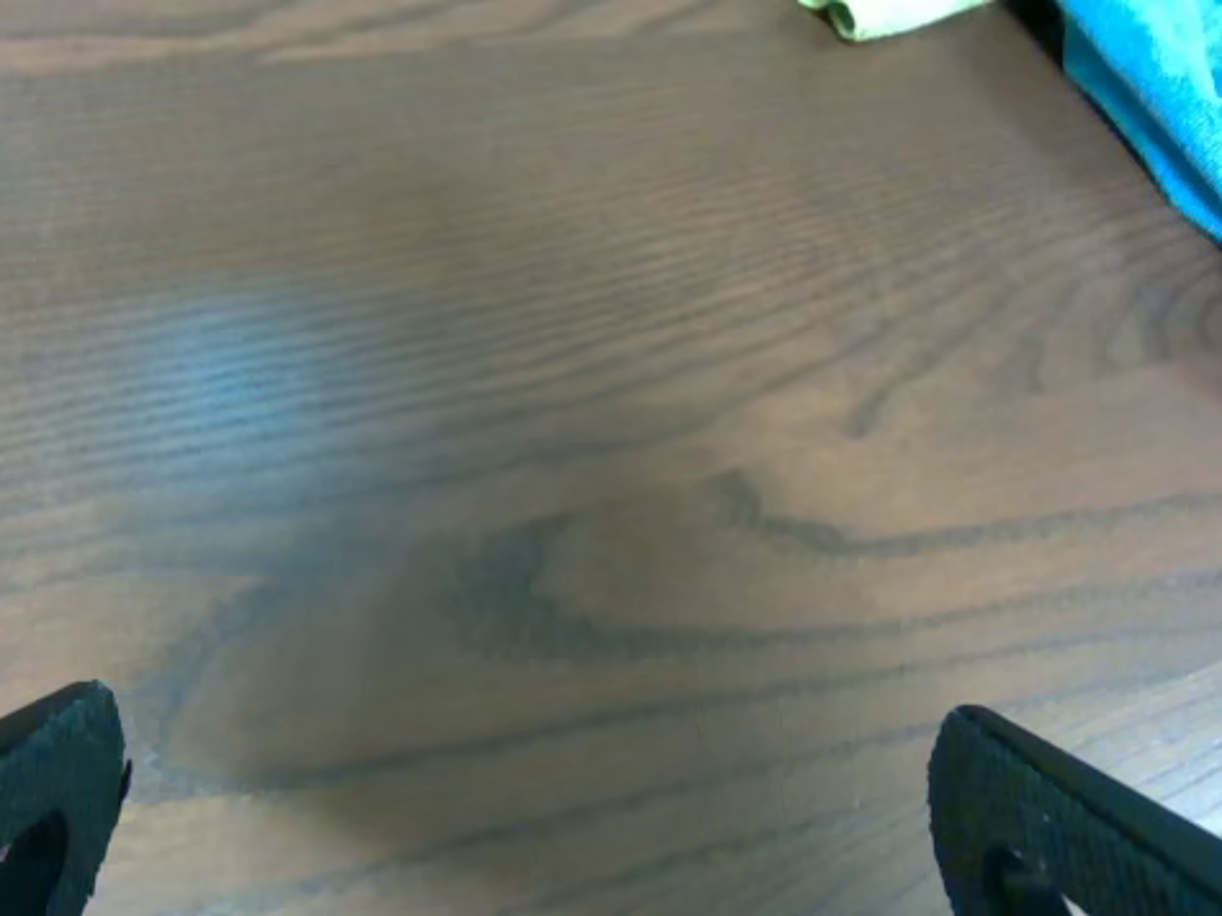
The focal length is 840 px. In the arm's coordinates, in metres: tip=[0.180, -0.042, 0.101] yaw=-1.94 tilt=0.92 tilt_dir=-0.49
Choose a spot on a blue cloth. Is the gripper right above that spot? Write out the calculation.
Blue cloth: pixel (1212, 75)
Where the gripper would land: (446, 829)
Gap right in the image ≈ 0.287 m
Gap up in the image ≈ 0.276 m
Image right, in the arm's axes = (cos(yaw), sin(yaw)) = (cos(-1.94), sin(-1.94)) = (-0.361, -0.933)
Image up, in the arm's axes = (-sin(yaw), cos(yaw)) = (0.933, -0.361)
Move = gap right × image right + gap up × image up = 0.287 × (-0.361, -0.933) + 0.276 × (0.933, -0.361) = (0.154, -0.367) m
New position = tip + move = (0.180, -0.042) + (0.154, -0.367) = (0.334, -0.409) m
Length of the move = √(0.154² + (-0.367)²) = 0.398 m
Lined up (within 0.02 m)? 0.398 ≥ 0.02, so no
